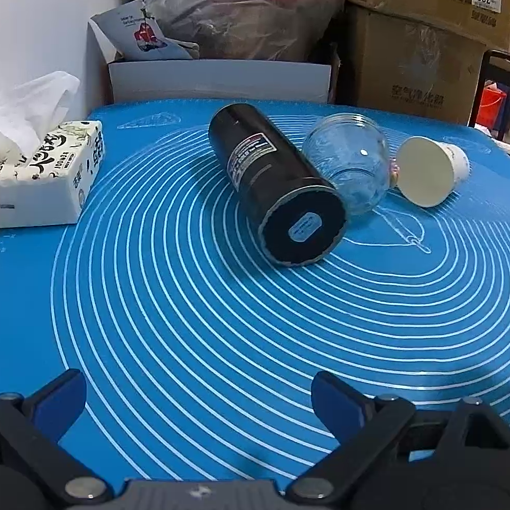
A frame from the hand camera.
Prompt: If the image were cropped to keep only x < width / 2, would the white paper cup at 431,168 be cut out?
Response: Yes.

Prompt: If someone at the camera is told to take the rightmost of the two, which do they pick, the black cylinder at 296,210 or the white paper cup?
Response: The white paper cup.

